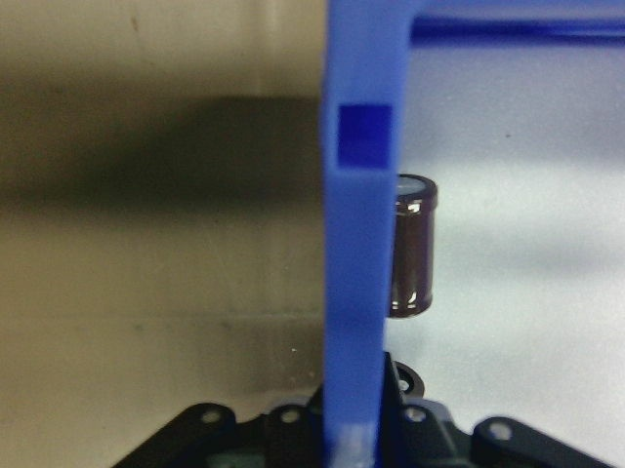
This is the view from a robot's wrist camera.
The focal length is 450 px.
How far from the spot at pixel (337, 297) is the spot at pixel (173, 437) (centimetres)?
~5 centimetres
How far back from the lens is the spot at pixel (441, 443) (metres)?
~0.10 metres
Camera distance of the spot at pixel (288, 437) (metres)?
~0.11 metres
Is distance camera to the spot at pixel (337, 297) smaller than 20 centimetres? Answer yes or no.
Yes
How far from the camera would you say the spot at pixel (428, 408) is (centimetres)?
~12 centimetres
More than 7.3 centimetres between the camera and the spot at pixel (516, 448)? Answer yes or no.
Yes
